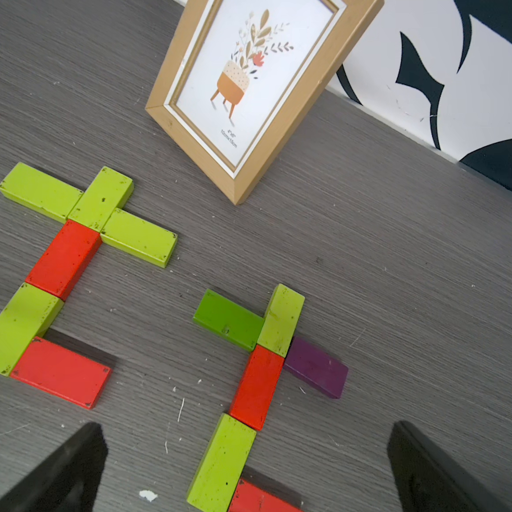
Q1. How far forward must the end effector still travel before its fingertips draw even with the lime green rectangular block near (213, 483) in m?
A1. 0.065

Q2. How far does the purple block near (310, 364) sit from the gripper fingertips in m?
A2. 0.182

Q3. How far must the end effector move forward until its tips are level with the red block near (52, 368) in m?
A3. 0.099

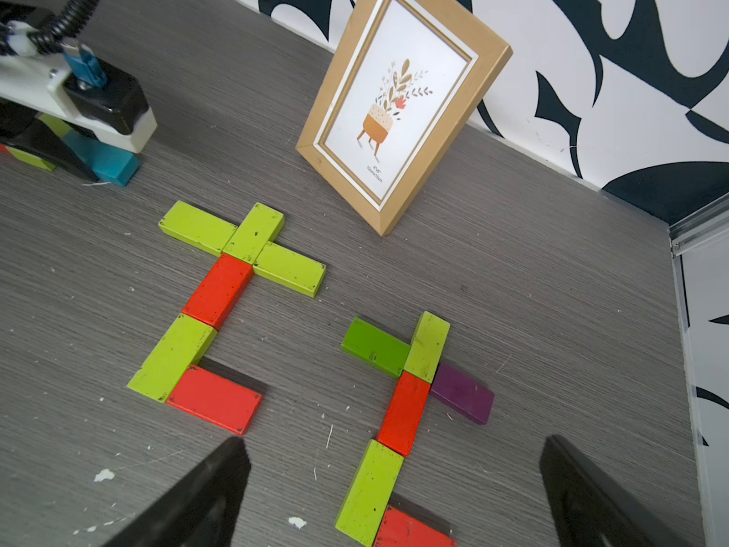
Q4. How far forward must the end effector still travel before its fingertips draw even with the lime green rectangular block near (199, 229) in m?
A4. 0.211

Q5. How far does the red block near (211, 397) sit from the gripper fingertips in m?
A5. 0.203

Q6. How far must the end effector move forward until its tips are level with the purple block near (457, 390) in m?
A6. 0.145

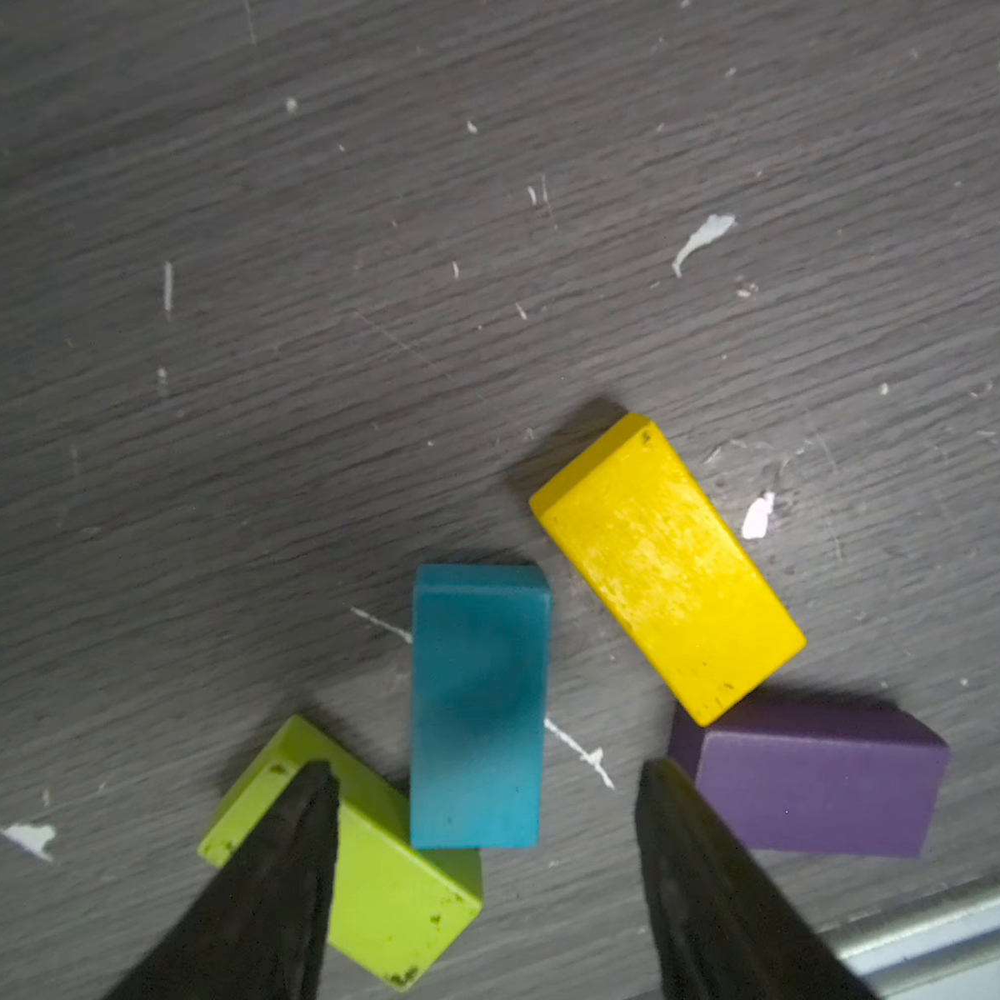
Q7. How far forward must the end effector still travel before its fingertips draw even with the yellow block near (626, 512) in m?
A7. 0.036

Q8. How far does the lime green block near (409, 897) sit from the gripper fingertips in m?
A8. 0.052

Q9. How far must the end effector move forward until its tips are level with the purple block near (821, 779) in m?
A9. 0.023

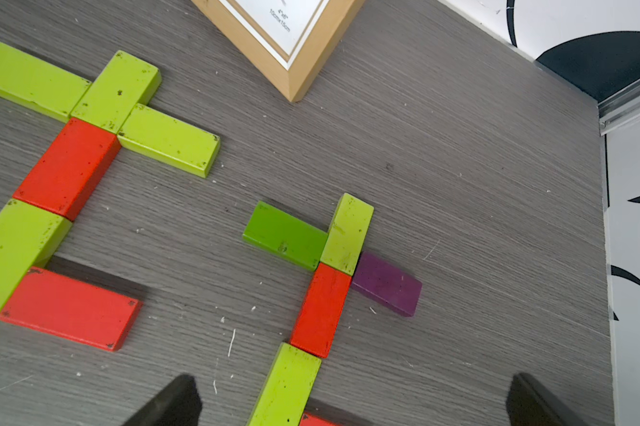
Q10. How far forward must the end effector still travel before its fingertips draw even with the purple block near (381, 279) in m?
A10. 0.147

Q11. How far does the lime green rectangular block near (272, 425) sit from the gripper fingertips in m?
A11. 0.148

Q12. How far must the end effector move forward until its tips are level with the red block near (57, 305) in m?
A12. 0.079

